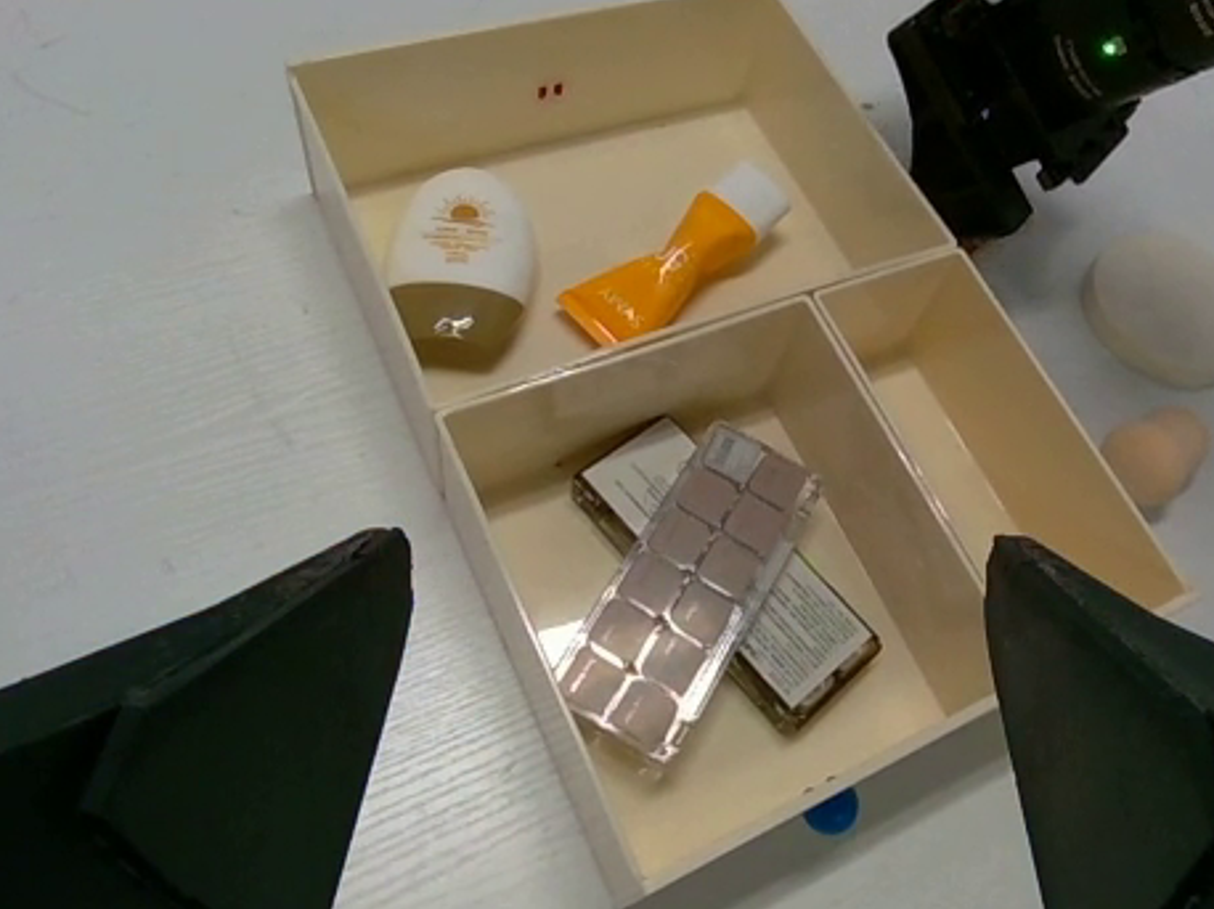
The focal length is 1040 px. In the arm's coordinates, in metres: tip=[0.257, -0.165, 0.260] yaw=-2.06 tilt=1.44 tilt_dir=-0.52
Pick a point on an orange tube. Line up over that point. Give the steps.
Orange tube: pixel (624, 306)
Going straight down, the gripper lands at: (553, 853)
Gap right in the picture ≈ 0.007 m
Gap up in the picture ≈ 0.215 m
Picture right, in the arm's axes = (cos(yaw), sin(yaw)) = (cos(-2.06), sin(-2.06)) = (-0.470, -0.883)
Picture up, in the arm's axes = (-sin(yaw), cos(yaw)) = (0.883, -0.470)
Move = gap right × picture right + gap up × picture up = 0.007 × (-0.470, -0.883) + 0.215 × (0.883, -0.470) = (0.187, -0.107) m
Target = tip + move = (0.257, -0.165) + (0.187, -0.107) = (0.444, -0.272) m
Length of the move = √(0.187² + (-0.107)²) = 0.215 m
Already lined up (within 0.02 m)? 0.215 ≥ 0.02, so no
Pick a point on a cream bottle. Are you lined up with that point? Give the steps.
Cream bottle: pixel (465, 255)
Going straight down, the gripper lands at: (553, 853)
Gap right in the picture ≈ -0.061 m
Gap up in the picture ≈ 0.223 m
Picture right, in the arm's axes = (cos(yaw), sin(yaw)) = (cos(-2.06), sin(-2.06)) = (-0.470, -0.883)
Picture up, in the arm's axes = (-sin(yaw), cos(yaw)) = (0.883, -0.470)
Move = gap right × picture right + gap up × picture up = -0.061 × (-0.470, -0.883) + 0.223 × (0.883, -0.470) = (0.226, -0.051) m
Target = tip + move = (0.257, -0.165) + (0.226, -0.051) = (0.483, -0.216) m
Length of the move = √(0.226² + (-0.051)²) = 0.232 m
Lined up (within 0.02 m)? 0.232 ≥ 0.02, so no
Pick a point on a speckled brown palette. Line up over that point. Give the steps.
Speckled brown palette: pixel (653, 650)
Going straight down, the gripper lands at: (553, 853)
Gap right in the picture ≈ 0.026 m
Gap up in the picture ≈ 0.064 m
Picture right, in the arm's axes = (cos(yaw), sin(yaw)) = (cos(-2.06), sin(-2.06)) = (-0.470, -0.883)
Picture up, in the arm's axes = (-sin(yaw), cos(yaw)) = (0.883, -0.470)
Move = gap right × picture right + gap up × picture up = 0.026 × (-0.470, -0.883) + 0.064 × (0.883, -0.470) = (0.044, -0.053) m
Target = tip + move = (0.257, -0.165) + (0.044, -0.053) = (0.301, -0.218) m
Length of the move = √(0.044² + (-0.053)²) = 0.069 m
Already lined up (within 0.02 m)? 0.069 ≥ 0.02, so no
